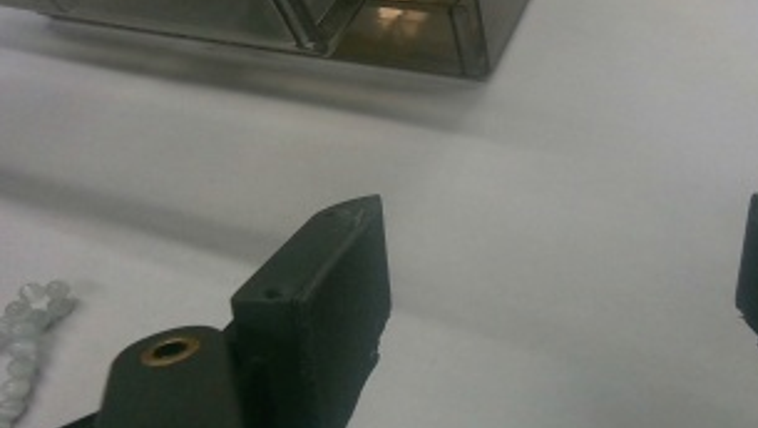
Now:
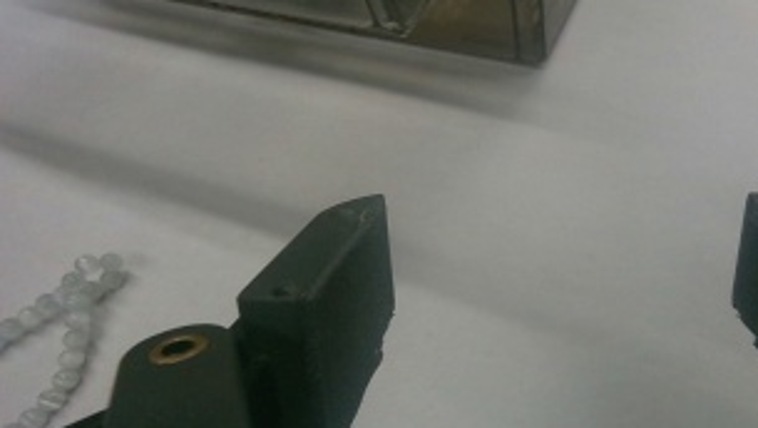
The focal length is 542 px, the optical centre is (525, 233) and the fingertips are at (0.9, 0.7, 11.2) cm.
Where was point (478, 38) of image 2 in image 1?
[424, 55]
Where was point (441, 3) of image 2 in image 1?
[372, 22]
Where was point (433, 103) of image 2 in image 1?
[382, 120]
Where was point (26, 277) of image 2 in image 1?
out of view
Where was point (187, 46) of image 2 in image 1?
[139, 73]
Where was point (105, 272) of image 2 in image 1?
[52, 300]
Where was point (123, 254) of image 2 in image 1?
[70, 281]
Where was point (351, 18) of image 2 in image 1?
[277, 40]
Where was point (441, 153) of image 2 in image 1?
[391, 168]
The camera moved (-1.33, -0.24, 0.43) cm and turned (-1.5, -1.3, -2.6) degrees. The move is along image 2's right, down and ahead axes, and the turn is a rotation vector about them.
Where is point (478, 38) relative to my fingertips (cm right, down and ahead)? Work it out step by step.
In image 1: (424, 55)
Lens distortion: small
Corrected for the turn = (424, 55) rotated by (1.5, 1.3, 2.6) degrees = (444, 36)
Parallax in x = 444 - 478 = -34 px
Pixels from centre = 444 - 525 = -81 px
Depth = (focal length × move right - pixels from centre × move ahead) / parallax = (542 × (-1.33) - (-81) × 0.43) / (-34) = (-720.86 - (-34.83)) / (-34) = -686.03 / (-34) = 20.2 cm
Right of the camera = (x - centre x) × depth / focal length = (478 - 525) × 20.2 / 542 = -1.8 cm
Down from the camera = (y - centre y) × depth / focal length = (38 - 233) × 20.2 / 542 = -7.3 cm
Offset = (right, down, depth) - fingertips = (-1.8, -7.3, 20.2) - (0.9, 0.7, 11.2) = (-2.7, -8.0, 9.0) cm
Between the fingers? no
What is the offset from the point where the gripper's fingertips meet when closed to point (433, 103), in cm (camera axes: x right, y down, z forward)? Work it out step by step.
In image 1: (382, 120)
Lens distortion: small
Corrected for the turn = (382, 120) rotated by (1.5, 1.3, 2.6) degrees = (400, 100)
Parallax in x = 400 - 433 = -33 px
Pixels from centre = 400 - 525 = -125 px
Depth = (focal length × move right - pixels from centre × move ahead) / parallax = (542 × (-1.33) - (-125) × 0.43) / (-33) = (-720.86 - (-53.75)) / (-33) = -667.11 / (-33) = 20.2 cm
Right of the camera = (x - centre x) × depth / focal length = (433 - 525) × 20.2 / 542 = -3.4 cm
Down from the camera = (y - centre y) × depth / focal length = (103 - 233) × 20.2 / 542 = -4.8 cm
Offset = (right, down, depth) - fingertips = (-3.4, -4.8, 20.2) - (0.9, 0.7, 11.2) = (-4.3, -5.5, 9.0) cm
Between the fingers? no
